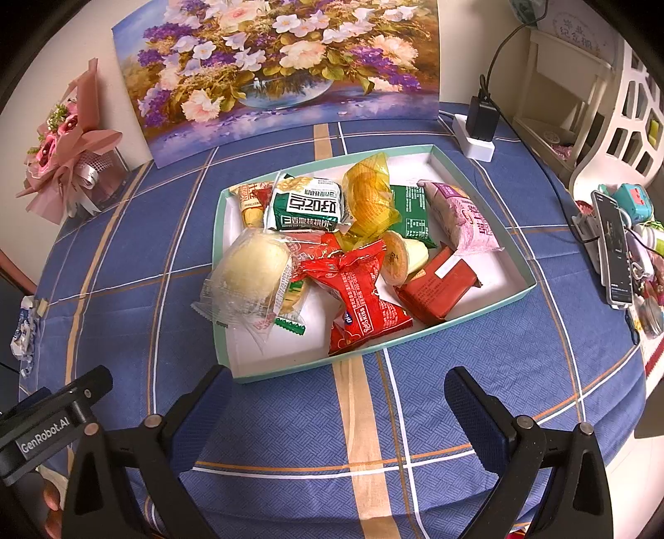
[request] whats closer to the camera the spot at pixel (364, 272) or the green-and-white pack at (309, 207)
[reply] The spot at pixel (364, 272).
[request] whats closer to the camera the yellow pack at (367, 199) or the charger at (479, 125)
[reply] The yellow pack.
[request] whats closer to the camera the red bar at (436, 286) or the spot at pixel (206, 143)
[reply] The red bar at (436, 286).
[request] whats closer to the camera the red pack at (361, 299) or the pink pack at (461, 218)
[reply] The red pack.
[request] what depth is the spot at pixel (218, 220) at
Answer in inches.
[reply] 10.2 inches.
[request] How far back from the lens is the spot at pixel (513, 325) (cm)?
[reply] 20.3 centimeters.
